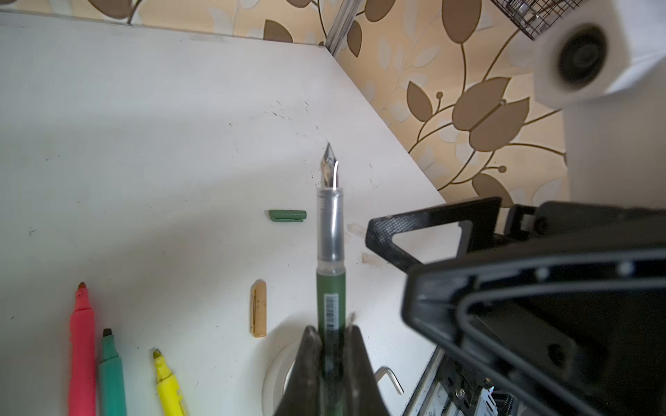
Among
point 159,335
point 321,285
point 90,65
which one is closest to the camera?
point 321,285

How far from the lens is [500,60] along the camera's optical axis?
1.642 feet

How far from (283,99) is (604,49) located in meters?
0.481

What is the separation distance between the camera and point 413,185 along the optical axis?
57.1 centimetres

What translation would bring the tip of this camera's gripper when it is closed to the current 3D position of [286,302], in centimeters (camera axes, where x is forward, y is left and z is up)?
(20.5, 5.8, -6.2)

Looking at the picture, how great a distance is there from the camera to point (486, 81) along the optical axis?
1.734 feet

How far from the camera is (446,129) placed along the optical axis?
2.021 feet

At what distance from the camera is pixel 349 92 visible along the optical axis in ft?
2.095

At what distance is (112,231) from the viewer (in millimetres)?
250

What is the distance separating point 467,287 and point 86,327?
0.294 meters

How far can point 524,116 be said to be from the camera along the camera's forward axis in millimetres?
502

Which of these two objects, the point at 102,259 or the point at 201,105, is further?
the point at 201,105

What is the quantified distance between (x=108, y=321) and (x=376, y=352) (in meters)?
0.304

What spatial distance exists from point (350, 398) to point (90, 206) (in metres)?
0.331

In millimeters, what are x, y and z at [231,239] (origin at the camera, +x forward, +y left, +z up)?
(304, 132, -39)

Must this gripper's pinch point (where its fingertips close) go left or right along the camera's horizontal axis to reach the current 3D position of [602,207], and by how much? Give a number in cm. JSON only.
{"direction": "right", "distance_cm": 10.4}

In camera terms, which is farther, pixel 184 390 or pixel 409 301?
pixel 184 390

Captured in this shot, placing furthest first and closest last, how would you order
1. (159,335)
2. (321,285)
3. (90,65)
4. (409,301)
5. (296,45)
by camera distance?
(296,45) > (90,65) > (159,335) > (321,285) > (409,301)

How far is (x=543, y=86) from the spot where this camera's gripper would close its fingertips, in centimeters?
14.5

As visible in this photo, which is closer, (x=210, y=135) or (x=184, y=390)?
(x=184, y=390)

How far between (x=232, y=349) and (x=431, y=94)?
2.195 feet

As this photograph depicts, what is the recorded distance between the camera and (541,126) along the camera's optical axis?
489mm

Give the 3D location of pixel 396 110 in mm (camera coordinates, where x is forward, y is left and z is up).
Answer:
(691, -192, 271)

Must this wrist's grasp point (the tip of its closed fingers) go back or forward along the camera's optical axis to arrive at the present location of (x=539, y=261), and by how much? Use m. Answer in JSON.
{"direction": "back", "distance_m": 0.038}

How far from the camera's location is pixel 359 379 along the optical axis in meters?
0.066

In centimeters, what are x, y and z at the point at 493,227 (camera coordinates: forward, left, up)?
(13.4, -9.2, -1.1)

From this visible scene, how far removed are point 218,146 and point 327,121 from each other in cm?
25.7
